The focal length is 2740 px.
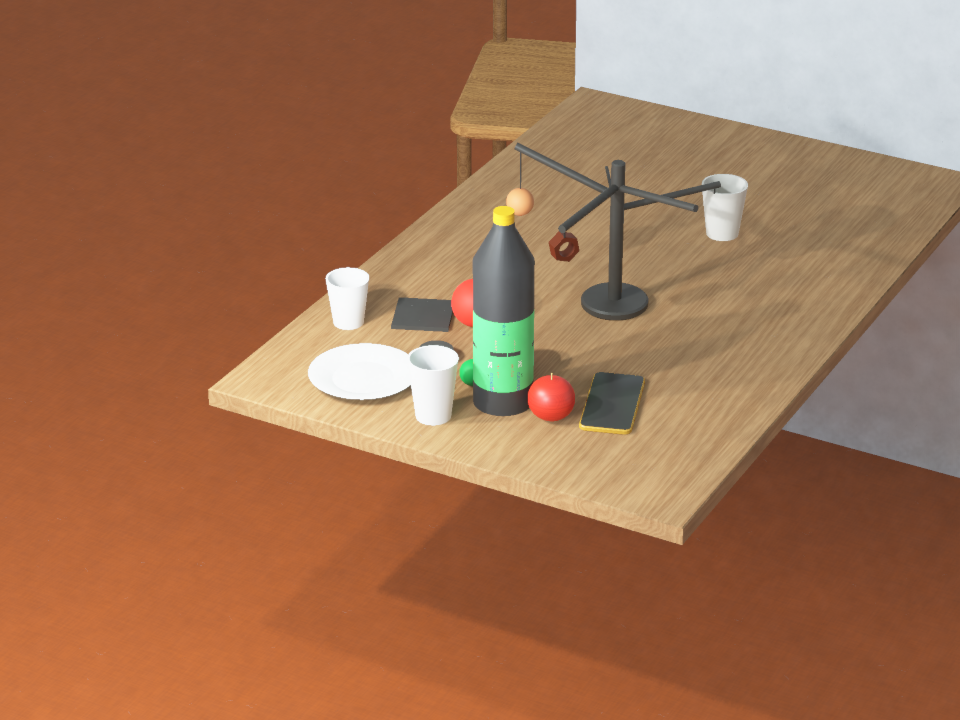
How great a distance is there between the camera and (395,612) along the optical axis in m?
4.571

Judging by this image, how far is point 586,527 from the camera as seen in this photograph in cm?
479.1

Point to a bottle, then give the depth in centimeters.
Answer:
(503, 319), 388.1 centimeters

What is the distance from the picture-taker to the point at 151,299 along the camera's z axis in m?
5.502

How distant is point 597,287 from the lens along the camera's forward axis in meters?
4.266

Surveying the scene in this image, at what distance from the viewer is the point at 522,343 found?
3.911 metres

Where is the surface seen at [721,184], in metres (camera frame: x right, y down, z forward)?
(0.377, -0.274, 4.280)

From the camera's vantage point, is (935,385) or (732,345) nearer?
(732,345)

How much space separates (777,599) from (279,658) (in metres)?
0.843

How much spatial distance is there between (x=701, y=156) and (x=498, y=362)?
927 mm

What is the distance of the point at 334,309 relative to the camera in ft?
13.673

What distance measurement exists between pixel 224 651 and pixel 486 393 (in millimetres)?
802

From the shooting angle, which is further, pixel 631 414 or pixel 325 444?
pixel 325 444

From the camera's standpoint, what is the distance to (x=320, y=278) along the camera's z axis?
5.577 meters

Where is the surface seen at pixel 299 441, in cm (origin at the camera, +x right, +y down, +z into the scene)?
(-33.2, 15.0, 503.7)

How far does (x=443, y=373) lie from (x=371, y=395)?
149mm

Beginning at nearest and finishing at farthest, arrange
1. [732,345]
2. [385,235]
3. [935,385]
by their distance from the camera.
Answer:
[732,345] → [935,385] → [385,235]

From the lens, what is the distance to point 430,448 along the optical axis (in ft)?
12.750
